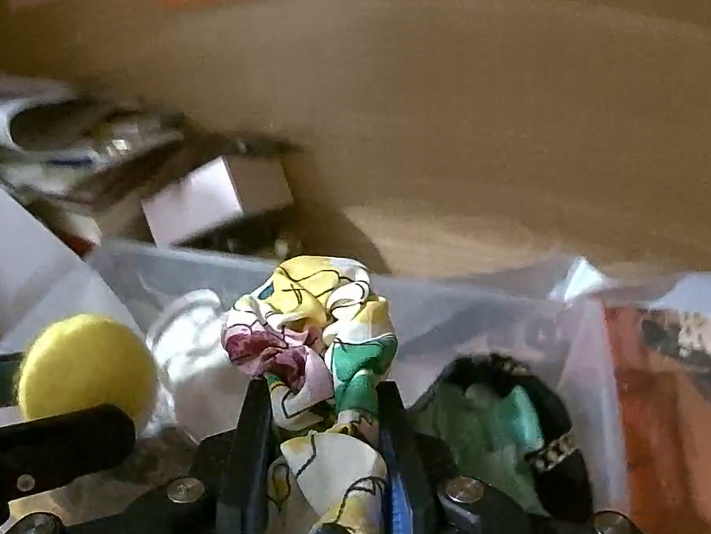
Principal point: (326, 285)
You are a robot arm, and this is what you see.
Can you work out the 3D position of the yellow plush ball relative to the camera? Please use x right, y up, z backward and give the numbers in centimeters. (-6.8, -2.4, -13.4)
